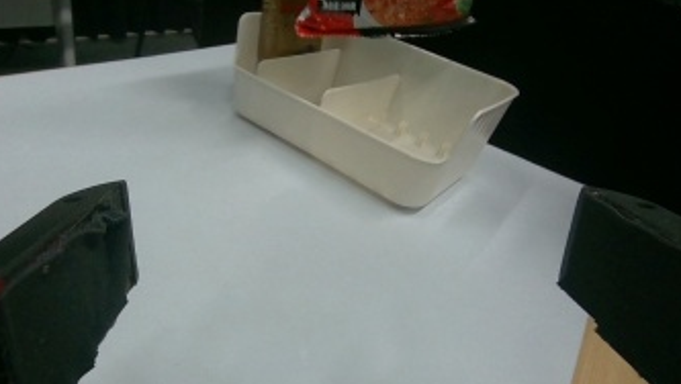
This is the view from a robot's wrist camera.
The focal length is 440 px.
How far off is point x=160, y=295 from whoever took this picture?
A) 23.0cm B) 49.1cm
A

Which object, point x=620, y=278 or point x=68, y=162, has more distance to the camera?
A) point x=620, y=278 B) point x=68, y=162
B

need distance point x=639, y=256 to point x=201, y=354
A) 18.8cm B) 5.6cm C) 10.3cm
A

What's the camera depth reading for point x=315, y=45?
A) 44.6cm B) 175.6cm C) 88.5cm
A

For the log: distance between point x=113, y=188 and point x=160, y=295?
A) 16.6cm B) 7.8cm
A

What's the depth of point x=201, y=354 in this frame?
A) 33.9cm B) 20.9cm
B

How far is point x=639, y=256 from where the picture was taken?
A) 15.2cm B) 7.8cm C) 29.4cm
B

